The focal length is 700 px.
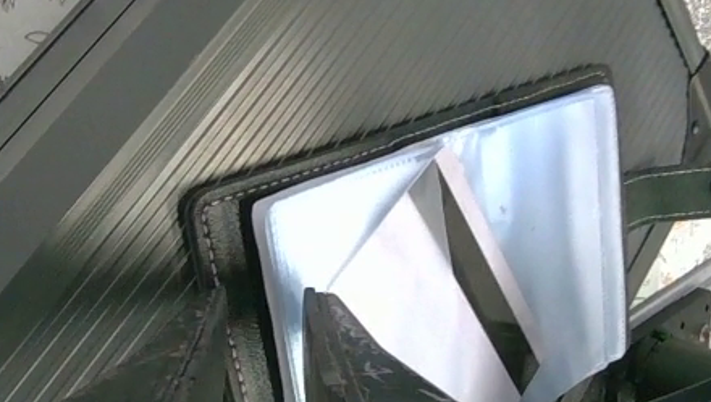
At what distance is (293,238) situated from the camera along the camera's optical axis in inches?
6.09

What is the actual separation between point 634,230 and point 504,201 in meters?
0.082

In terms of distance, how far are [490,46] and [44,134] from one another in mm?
126

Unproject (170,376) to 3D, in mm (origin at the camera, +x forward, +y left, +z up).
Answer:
(90, 25, -23)

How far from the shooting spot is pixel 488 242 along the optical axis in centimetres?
19.8

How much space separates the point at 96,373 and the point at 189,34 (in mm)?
74

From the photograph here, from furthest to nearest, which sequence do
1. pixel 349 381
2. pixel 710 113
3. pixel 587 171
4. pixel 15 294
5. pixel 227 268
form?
1. pixel 710 113
2. pixel 587 171
3. pixel 227 268
4. pixel 15 294
5. pixel 349 381

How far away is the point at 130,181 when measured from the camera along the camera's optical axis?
138 millimetres

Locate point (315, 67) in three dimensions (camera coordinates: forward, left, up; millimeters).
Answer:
(166, 10, 32)

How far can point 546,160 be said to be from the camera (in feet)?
0.701

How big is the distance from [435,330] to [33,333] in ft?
0.335

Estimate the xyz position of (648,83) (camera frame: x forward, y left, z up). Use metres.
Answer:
(0.260, -0.103, 0.042)

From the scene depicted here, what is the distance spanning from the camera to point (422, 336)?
0.184 metres

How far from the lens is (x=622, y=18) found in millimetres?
245

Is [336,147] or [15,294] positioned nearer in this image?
[15,294]

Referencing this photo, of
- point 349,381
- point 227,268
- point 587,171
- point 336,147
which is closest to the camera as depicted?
point 349,381

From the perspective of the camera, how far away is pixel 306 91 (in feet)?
0.540

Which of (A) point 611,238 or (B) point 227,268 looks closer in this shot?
(B) point 227,268

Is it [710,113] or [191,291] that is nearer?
[191,291]

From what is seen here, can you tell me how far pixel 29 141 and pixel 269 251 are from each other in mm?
55

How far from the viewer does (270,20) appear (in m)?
0.156

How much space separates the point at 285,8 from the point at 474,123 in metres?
0.066

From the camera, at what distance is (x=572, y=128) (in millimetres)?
221
